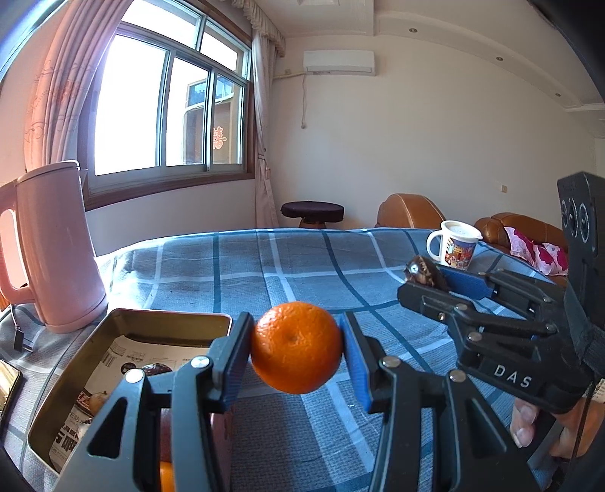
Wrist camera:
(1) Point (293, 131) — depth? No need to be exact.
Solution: 2328 millimetres.
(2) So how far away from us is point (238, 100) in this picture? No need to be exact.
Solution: 1891 millimetres.
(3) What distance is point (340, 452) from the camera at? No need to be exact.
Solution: 124 millimetres.
